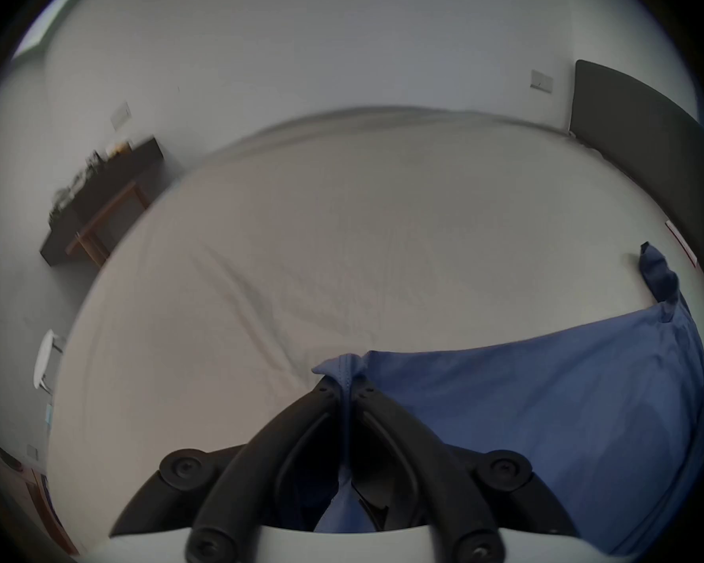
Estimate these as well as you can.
How far from the camera would you say point (396, 174) is (mm)? Digits only.
360

How much distance separates the camera from point (232, 444) (mm)? Digits only.
133

depth from camera for point (462, 441)
Report lengths in mm. Digits only.
116

closest to cam between point (164, 350) and point (321, 201)?
point (164, 350)

From this vantage point, how far off is point (290, 256) (mm)? Digits only.
257

How far is it from point (321, 201) over to point (462, 441) (mm)? Digits only.
335

Can you tell how far point (530, 319) is from the camera (mm)? Digits only.
166

